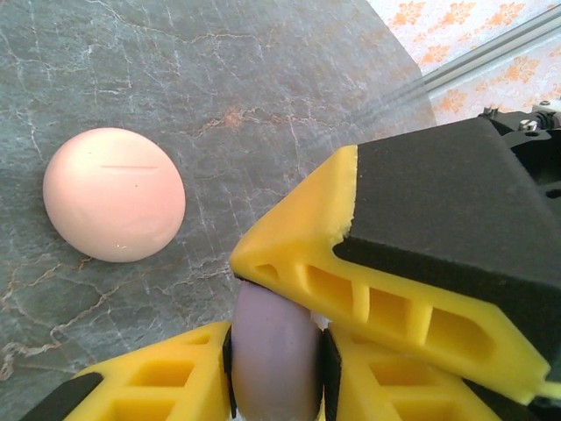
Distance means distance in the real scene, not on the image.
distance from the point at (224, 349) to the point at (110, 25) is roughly one hundred fifty-eight millimetres
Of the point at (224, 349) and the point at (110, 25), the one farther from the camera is the point at (110, 25).
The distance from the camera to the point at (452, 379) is sixty-one millimetres.
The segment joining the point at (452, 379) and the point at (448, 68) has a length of seven hundred ninety-nine millimetres.
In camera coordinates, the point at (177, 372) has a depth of sixty-nine millimetres.
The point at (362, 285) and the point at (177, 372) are forty-one millimetres apart.
